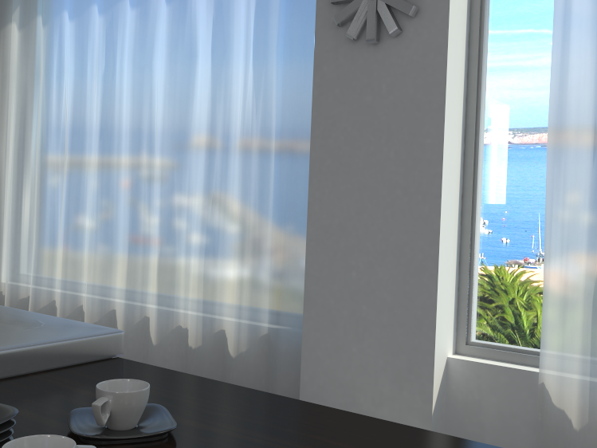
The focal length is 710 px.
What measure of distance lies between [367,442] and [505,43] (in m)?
2.81

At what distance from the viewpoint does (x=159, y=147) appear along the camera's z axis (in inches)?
174

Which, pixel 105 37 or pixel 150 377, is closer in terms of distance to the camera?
pixel 150 377

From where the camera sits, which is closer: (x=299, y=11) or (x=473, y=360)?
(x=473, y=360)

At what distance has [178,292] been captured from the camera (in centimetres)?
440

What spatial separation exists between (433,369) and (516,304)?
0.51 m

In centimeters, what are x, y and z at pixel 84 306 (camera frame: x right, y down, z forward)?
(-149, 57, 490)

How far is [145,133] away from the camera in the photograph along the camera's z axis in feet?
15.0

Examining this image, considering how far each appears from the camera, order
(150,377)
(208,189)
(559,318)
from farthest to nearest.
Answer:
(208,189) > (559,318) > (150,377)

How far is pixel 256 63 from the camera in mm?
3999

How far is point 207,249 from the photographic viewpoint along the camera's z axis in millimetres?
4213

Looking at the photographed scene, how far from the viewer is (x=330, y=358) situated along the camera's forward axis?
3655 mm

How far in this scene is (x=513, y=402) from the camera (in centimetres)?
327

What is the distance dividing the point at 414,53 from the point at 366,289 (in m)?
1.17

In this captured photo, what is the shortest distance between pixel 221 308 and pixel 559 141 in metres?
2.13

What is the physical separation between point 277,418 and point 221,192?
313 cm

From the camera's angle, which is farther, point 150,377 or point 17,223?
point 17,223

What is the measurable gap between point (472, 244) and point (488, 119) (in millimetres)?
619

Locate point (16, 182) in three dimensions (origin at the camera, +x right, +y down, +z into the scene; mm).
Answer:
(-2141, -311, 5315)

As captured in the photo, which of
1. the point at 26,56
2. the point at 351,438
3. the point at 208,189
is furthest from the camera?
the point at 26,56

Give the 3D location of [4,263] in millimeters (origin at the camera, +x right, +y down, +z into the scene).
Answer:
(-2292, 307, 5469)

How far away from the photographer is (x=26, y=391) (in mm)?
1230

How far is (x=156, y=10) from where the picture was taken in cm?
455
